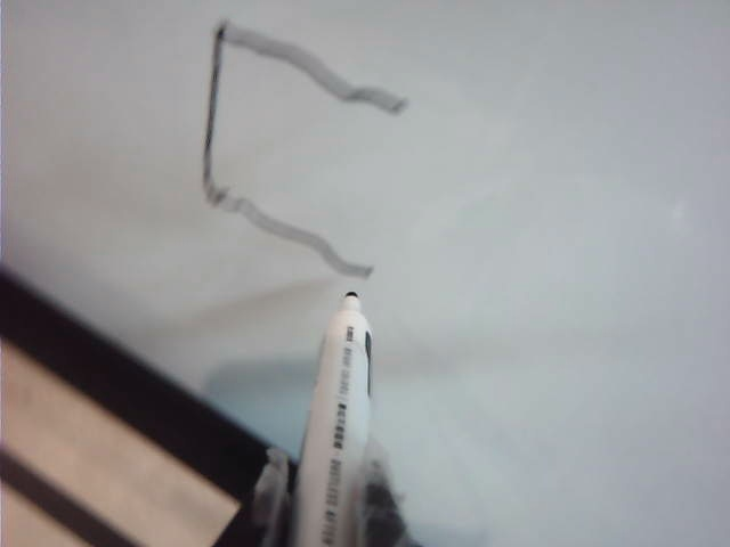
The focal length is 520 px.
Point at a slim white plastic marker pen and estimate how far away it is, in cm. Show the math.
Position in the image: (335, 438)
Edge pixels: (309, 418), (367, 425)
Size in the image = sqrt((367 - 309)^2 + (425 - 418)^2) = 58 px
True size ≈ 1.2 cm
Distance from the camera = focal length * true size / size in the image = 520 * 1.2 / 58 = 10.8 cm
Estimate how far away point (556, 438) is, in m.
0.20
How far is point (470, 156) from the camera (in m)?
0.16
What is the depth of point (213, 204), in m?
0.22
